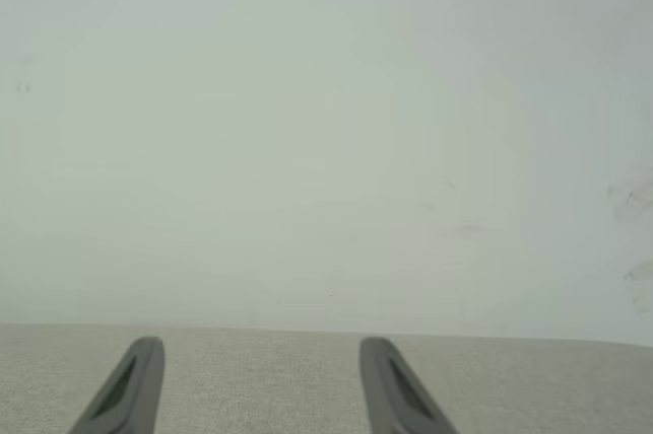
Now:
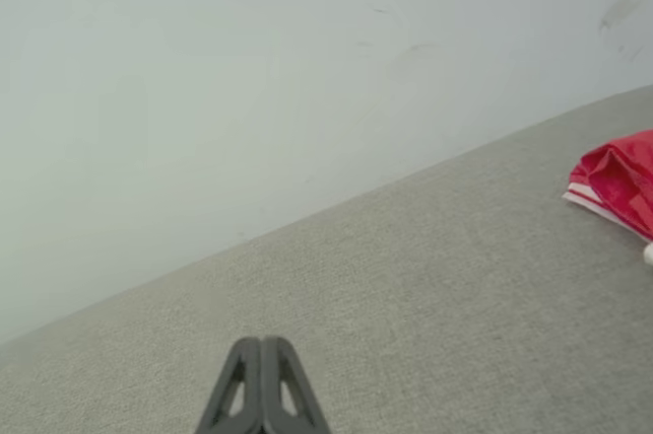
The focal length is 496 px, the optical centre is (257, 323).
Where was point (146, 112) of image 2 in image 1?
[220, 178]
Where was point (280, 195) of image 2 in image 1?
[304, 297]
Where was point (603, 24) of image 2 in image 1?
[629, 276]
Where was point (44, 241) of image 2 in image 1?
[73, 245]
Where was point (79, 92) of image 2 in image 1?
[169, 137]
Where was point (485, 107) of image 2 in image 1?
[508, 301]
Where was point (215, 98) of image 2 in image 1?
[285, 194]
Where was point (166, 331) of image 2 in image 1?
[168, 391]
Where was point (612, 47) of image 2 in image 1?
[629, 296]
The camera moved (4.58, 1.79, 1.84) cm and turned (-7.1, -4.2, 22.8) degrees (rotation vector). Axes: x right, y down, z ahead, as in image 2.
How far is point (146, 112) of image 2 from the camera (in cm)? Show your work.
In image 1: (220, 178)
Lens distortion: small
With the camera's turn undone = (220, 178) rotated by (7.1, 4.2, -22.8) degrees = (187, 131)
Shift in x = 187 - 146 = 41 px
Pixels from centre = 187 - 257 = -70 px
Depth = (focal length * move right - pixels from centre * move ahead) / shift = (496 * 4.58 - (-70) * 1.84) / 41 = (2271.68 - (-128.8)) / 41 = 2400.48 / 41 = 58.5 cm
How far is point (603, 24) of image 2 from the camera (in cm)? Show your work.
In image 1: (629, 276)
Lens distortion: too large to triangulate
Depth by eye ~ 50.8 cm
